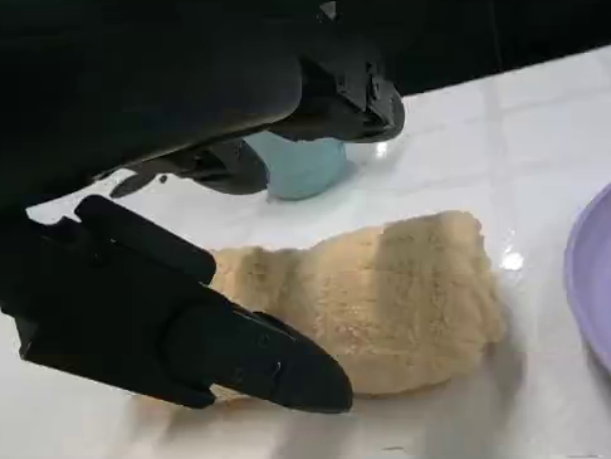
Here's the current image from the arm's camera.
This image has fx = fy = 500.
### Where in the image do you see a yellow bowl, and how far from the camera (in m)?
I don't see any yellow bowl in this image.

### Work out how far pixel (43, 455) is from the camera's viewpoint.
I'd estimate 0.25 m.

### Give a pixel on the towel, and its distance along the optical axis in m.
(372, 304), 0.18 m

